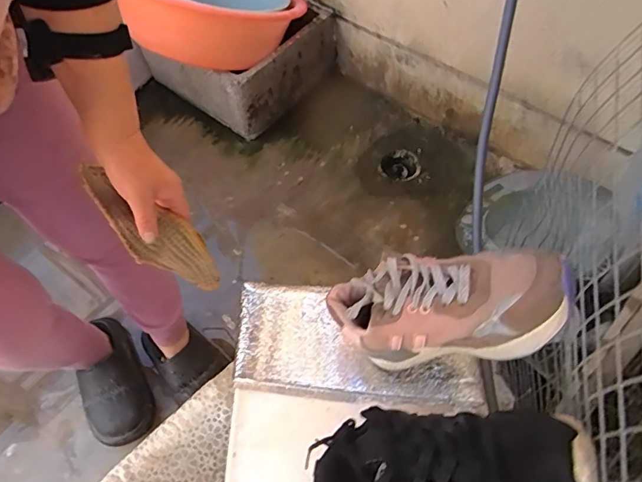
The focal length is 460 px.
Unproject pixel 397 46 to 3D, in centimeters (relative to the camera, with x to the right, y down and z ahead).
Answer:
(19.3, -49.3, 116.1)

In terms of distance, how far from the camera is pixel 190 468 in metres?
0.678

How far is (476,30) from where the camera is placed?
99.9cm

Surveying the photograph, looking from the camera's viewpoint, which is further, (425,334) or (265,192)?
(265,192)

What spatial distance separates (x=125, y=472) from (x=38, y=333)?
0.260 m

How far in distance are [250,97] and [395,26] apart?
1.310 feet

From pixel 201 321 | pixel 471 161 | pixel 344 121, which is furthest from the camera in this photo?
pixel 344 121

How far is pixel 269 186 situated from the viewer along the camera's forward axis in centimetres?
119.1

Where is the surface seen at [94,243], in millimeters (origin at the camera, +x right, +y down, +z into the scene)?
(-298, 3, 604)

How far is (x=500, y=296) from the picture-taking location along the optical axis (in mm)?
363

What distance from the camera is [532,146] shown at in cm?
106.0

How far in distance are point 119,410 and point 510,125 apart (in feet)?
3.366

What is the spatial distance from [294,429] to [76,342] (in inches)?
19.33

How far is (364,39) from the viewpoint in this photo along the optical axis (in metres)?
1.236

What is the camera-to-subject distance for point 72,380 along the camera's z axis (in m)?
0.953

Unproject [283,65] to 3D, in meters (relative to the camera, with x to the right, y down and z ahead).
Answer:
(-0.095, -0.451, 1.175)

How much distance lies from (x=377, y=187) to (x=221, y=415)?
0.702 m

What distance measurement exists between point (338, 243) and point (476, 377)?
23.59 inches

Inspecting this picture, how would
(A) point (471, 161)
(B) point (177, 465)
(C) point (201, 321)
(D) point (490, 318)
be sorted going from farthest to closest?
(A) point (471, 161) > (C) point (201, 321) > (B) point (177, 465) > (D) point (490, 318)

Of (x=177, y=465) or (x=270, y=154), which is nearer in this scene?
(x=177, y=465)

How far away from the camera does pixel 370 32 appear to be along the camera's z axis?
3.930ft

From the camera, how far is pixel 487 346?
15.05 inches
